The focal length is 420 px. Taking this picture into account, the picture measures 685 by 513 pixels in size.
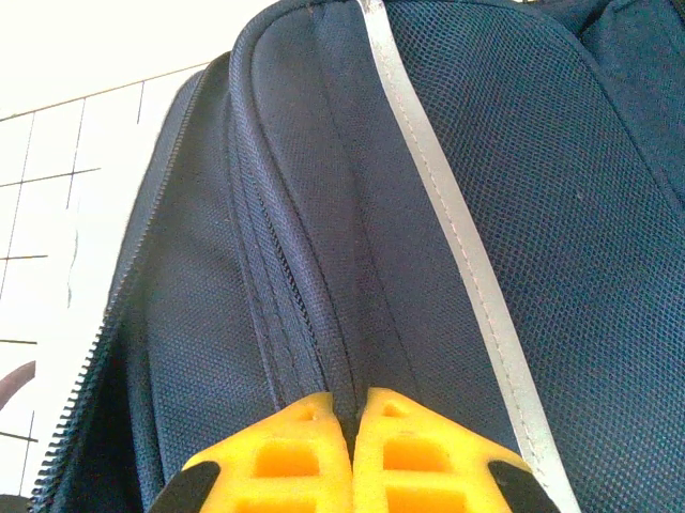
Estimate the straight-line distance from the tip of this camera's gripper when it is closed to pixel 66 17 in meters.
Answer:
0.533

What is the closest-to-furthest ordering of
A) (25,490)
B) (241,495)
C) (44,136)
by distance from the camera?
(241,495) → (25,490) → (44,136)

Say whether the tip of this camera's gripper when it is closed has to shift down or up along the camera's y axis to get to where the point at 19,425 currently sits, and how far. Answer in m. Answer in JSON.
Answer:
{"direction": "down", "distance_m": 0.146}

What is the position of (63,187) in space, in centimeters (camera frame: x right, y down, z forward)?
(-33.4, -8.8, 50.2)

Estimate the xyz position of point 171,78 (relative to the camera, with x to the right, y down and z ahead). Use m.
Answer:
(-0.186, -0.200, 0.459)

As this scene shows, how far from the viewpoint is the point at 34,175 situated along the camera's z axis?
0.530 m

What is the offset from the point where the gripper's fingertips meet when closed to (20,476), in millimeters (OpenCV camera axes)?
(-341, 193, 349)

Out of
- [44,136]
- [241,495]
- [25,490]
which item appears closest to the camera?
[241,495]

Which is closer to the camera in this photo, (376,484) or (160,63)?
(376,484)

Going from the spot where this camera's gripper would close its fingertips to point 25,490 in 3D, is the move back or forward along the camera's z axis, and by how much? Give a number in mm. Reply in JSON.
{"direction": "forward", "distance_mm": 342}

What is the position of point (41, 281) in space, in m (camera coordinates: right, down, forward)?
(-0.352, 0.024, 0.489)

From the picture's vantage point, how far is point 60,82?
0.540m

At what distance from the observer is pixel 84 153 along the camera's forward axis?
19.62 inches

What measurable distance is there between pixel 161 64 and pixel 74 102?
145 millimetres

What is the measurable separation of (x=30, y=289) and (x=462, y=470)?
579 mm

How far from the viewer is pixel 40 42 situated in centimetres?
47.5

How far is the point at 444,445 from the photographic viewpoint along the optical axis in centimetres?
6.8

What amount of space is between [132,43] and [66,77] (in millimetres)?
133

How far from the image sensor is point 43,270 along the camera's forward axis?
491 mm

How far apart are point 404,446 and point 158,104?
1.605 feet

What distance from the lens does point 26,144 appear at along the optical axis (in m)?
0.551

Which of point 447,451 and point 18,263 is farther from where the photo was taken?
point 18,263

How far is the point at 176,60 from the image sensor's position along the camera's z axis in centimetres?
46.2

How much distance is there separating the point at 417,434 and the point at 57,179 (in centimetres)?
58.3

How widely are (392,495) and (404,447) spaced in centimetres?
1.4

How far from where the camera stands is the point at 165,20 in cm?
43.0
